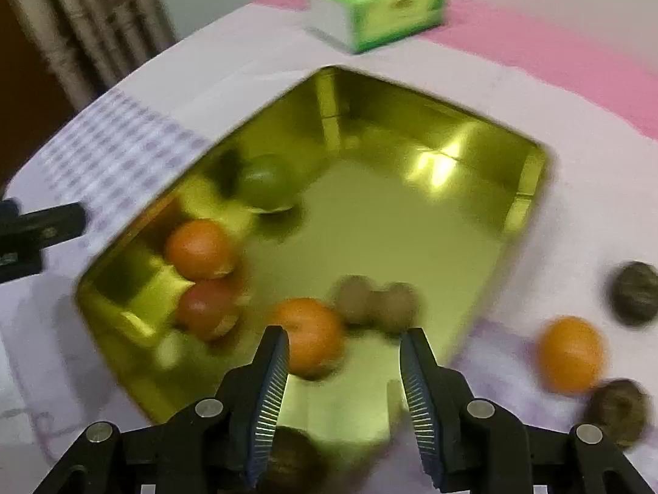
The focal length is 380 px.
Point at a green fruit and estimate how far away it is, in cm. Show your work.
Position in the image: (267, 186)
Edge pixels: (238, 183), (298, 183)
Size in pixels = 298 - 238 = 60 px
True size ~ 3.8 cm
Depth = focal length * true size / size in pixels = 380 * 3.8 / 60 = 24.1 cm
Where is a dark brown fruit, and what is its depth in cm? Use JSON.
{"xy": [619, 406], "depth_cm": 13.0}
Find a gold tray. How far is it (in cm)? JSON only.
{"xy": [419, 192], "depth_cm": 24.1}
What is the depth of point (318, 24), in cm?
37.7
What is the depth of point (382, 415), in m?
0.169
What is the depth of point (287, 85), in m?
0.333
